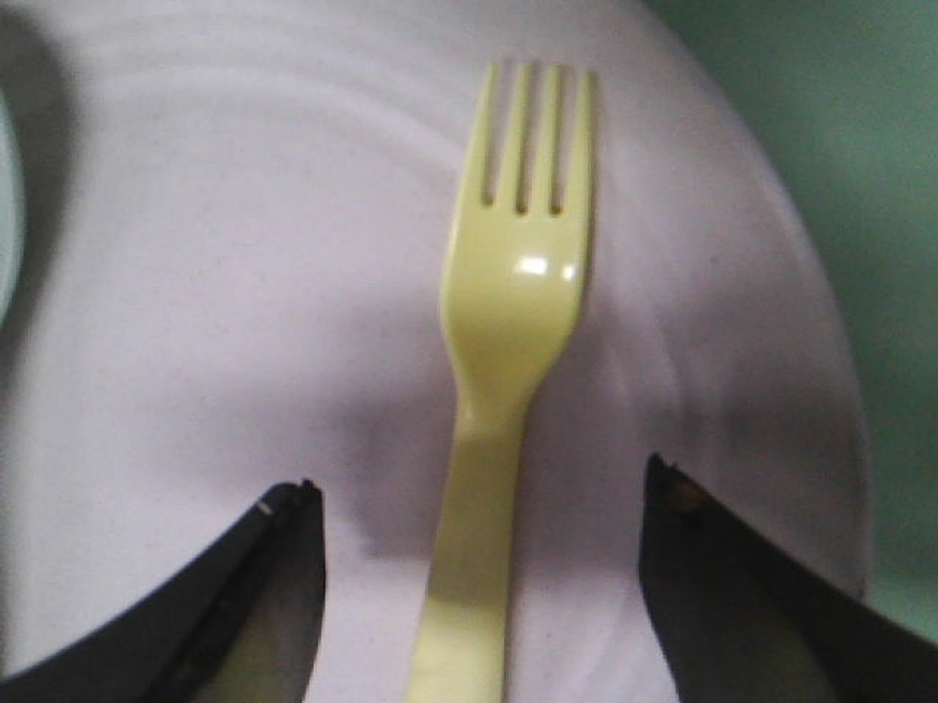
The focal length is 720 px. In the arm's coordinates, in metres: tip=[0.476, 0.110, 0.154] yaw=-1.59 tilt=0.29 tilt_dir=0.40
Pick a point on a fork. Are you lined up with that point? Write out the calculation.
Fork: at (519, 245)
Spot straight below the gripper: (495, 490)
Error right in the picture ≈ 0.006 m
Error up in the picture ≈ 0.046 m
Picture right, in the arm's axes = (cos(yaw), sin(yaw)) = (cos(-1.59), sin(-1.59)) = (-0.019, -1.000)
Picture up, in the arm's axes = (-sin(yaw), cos(yaw)) = (1.000, -0.019)
Move = error right × picture right + error up × picture up = 0.006 × (-0.019, -1.000) + 0.046 × (1.000, -0.019) = (0.046, -0.007) m
Target = tip + move = (0.476, 0.110) + (0.046, -0.007) = (0.522, 0.103) m
Length of the move = √(0.046² + (-0.007)²) = 0.047 m
Lined up (within 0.02 m)? 0.047 ≥ 0.02, so no
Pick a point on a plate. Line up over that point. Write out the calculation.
Plate: at (229, 337)
Spot straight below the gripper: (495, 490)
Error right in the picture ≈ -0.053 m
Error up in the picture ≈ 0.030 m
Picture right, in the arm's axes = (cos(yaw), sin(yaw)) = (cos(-1.59), sin(-1.59)) = (-0.019, -1.000)
Picture up, in the arm's axes = (-sin(yaw), cos(yaw)) = (1.000, -0.019)
Move = error right × picture right + error up × picture up = -0.053 × (-0.019, -1.000) + 0.030 × (1.000, -0.019) = (0.031, 0.052) m
Target = tip + move = (0.476, 0.110) + (0.031, 0.052) = (0.507, 0.162) m
Length of the move = √(0.031² + 0.052²) = 0.061 m
Already lined up (within 0.02 m)? 0.061 ≥ 0.02, so no
